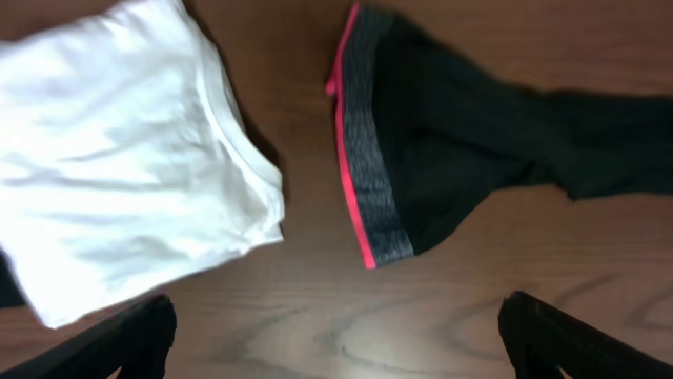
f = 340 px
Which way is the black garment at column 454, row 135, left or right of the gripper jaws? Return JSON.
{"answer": "right"}
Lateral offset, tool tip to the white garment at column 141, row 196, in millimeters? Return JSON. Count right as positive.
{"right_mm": -149}
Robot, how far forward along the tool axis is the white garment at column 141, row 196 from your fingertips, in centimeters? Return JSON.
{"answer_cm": 15.8}
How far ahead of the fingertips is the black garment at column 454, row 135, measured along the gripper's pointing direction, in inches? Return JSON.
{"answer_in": 10.0}
